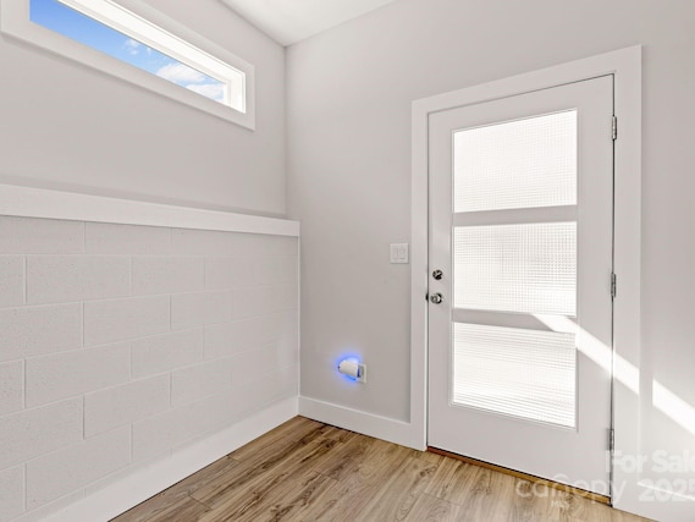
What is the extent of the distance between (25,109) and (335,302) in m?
1.83

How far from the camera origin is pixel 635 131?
1667mm

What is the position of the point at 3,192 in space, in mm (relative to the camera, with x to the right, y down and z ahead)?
(-1211, -241, 1302)

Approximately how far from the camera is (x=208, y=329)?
207cm

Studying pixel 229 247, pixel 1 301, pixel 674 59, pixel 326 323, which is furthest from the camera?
pixel 326 323

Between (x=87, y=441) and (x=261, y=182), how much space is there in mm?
1707

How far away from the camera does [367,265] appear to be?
2415 millimetres

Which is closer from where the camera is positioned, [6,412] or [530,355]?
[6,412]

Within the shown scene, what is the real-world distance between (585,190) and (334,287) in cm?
152

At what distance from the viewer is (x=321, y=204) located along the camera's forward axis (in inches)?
102

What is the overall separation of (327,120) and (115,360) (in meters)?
1.89

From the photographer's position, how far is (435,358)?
7.13 ft

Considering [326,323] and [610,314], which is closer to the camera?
[610,314]

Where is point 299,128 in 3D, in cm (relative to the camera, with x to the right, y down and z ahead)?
(-35, -95, 271)

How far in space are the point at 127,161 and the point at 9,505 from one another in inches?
56.4

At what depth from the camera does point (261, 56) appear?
257 centimetres

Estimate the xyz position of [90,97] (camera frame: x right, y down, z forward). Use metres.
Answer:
(-1.13, -0.72, 1.64)

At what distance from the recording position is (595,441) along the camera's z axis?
1.76 metres

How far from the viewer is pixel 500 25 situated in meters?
1.98

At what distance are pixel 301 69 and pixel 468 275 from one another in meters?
1.87

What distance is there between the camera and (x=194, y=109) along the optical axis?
2.08 metres

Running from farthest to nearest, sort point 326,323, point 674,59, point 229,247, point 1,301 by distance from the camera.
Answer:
point 326,323 > point 229,247 > point 674,59 > point 1,301
